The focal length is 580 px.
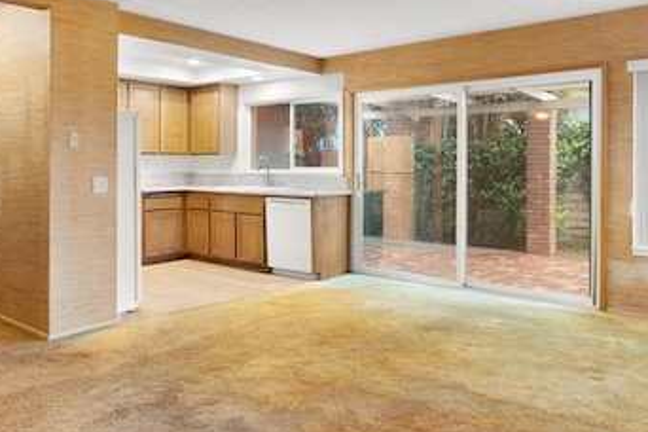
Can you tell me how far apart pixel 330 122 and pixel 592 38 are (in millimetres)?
3006

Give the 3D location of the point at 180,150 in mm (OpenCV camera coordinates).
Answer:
(-1993, -913, 7780)

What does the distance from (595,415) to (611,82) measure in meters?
3.00

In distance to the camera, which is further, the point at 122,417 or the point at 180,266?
the point at 180,266

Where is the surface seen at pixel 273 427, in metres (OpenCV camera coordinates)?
(-0.25, 0.98, 2.80)

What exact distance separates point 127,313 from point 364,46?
3.62 metres

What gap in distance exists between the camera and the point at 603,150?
16.7ft

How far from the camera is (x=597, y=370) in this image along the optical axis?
3759 mm

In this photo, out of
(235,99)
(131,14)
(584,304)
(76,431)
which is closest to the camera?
(76,431)

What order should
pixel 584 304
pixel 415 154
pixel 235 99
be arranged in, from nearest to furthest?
pixel 584 304 → pixel 415 154 → pixel 235 99

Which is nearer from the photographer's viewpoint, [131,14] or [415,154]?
[131,14]

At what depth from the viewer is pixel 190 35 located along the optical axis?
506cm

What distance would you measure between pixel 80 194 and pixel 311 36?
275 centimetres

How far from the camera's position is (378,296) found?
556 cm

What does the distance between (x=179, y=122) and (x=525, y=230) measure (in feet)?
15.1

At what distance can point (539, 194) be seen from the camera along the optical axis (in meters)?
5.54

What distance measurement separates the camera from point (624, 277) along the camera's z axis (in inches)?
202

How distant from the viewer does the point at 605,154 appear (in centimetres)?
509

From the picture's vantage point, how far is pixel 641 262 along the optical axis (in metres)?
5.07

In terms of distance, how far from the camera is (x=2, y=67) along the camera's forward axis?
13.9 feet

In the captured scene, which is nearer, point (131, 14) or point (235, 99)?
point (131, 14)

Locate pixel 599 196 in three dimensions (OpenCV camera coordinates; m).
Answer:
(2.29, -0.19, 5.15)

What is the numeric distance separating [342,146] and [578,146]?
2492 mm
